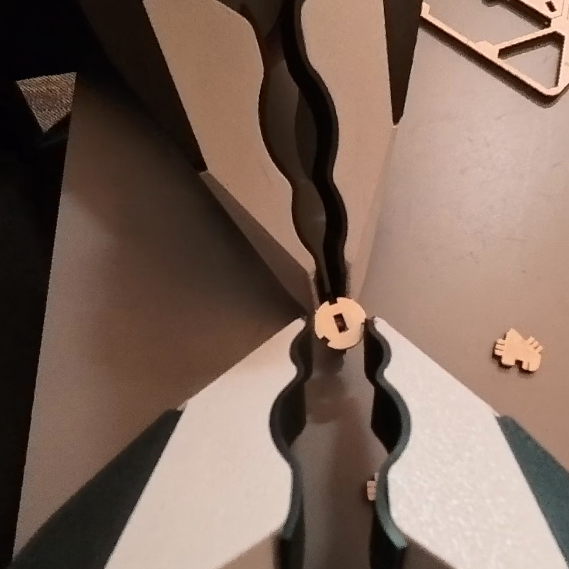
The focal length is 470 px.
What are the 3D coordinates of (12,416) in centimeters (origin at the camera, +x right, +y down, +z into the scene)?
(-10.4, 5.4, 19.0)

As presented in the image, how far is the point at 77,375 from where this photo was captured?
19.1 cm

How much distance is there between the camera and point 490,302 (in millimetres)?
173

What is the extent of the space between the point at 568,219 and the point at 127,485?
0.600 feet

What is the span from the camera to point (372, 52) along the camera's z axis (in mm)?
145

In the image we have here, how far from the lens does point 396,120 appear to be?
0.151 meters

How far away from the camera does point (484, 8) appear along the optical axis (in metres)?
0.229

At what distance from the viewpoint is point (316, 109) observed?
0.508 ft

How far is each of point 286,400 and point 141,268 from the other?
12.5cm

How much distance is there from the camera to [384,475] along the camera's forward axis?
74 millimetres

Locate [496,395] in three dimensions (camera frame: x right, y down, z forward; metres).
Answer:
(0.077, 0.041, 0.159)

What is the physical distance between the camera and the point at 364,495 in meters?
0.153

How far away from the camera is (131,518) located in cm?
7.1

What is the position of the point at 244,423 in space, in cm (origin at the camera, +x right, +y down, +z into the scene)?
(-0.7, 2.8, 8.9)
